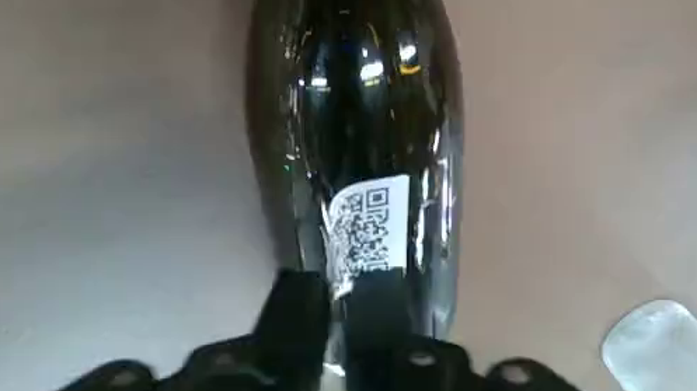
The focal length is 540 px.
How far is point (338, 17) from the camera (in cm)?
17.3
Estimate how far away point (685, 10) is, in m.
0.31
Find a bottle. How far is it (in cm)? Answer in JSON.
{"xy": [354, 84], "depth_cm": 17.7}
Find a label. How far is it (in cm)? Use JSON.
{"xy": [368, 230], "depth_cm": 19.0}
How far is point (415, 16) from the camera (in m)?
0.18
